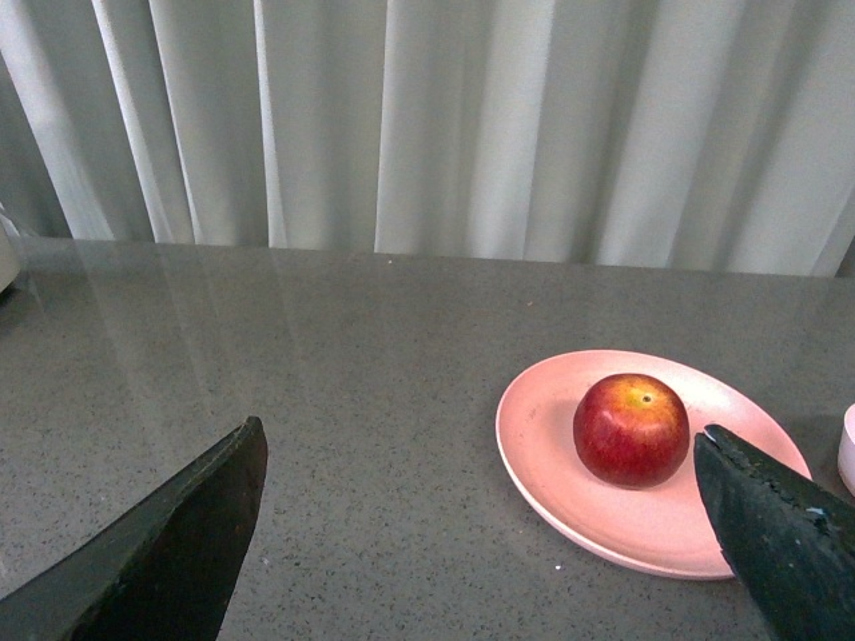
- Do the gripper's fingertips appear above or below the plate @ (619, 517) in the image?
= above
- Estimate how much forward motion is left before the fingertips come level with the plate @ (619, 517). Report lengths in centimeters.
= 17.4
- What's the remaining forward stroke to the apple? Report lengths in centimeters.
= 20.3
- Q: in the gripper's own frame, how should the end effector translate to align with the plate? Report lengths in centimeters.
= right: 12.4 / down: 22.6
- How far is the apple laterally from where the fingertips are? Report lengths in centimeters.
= right: 13.0
